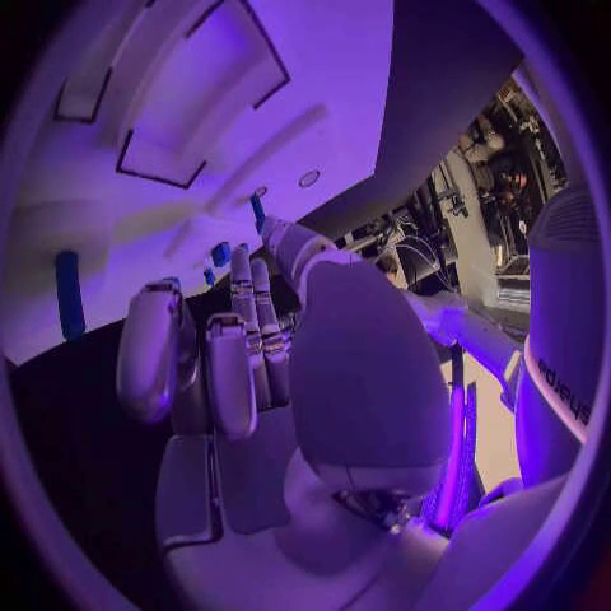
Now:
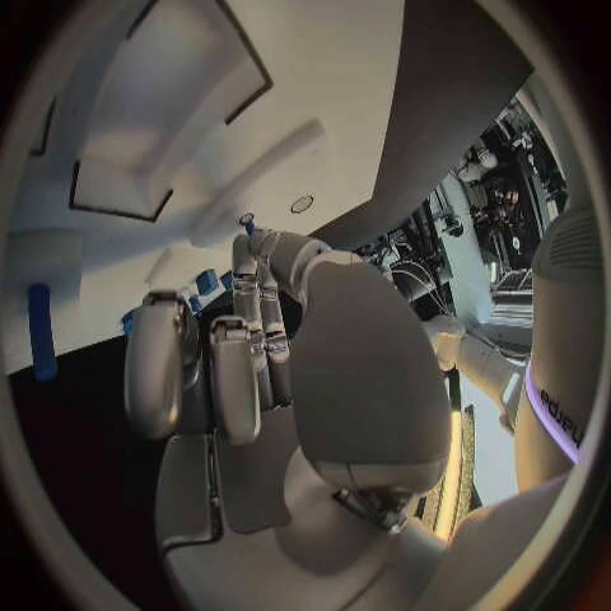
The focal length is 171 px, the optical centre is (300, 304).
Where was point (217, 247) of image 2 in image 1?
[233, 219]
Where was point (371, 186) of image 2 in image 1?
[372, 162]
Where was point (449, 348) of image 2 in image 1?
[452, 323]
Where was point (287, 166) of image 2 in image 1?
[297, 143]
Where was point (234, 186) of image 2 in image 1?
[253, 161]
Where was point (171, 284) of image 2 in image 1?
[189, 256]
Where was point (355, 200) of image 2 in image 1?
[358, 176]
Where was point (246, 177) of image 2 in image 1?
[263, 153]
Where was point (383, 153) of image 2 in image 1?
[383, 131]
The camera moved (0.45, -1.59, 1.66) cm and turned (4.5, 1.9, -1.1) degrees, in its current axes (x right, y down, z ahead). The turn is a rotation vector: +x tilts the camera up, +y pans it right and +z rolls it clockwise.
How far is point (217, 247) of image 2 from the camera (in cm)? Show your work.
Same point in image 1: (233, 219)
Lens distortion: too large to triangulate
Depth by eye ≈ 14.0 cm
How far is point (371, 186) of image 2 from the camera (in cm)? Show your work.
Same point in image 1: (372, 162)
Lens distortion: too large to triangulate
Depth by eye ≈ 17.6 cm
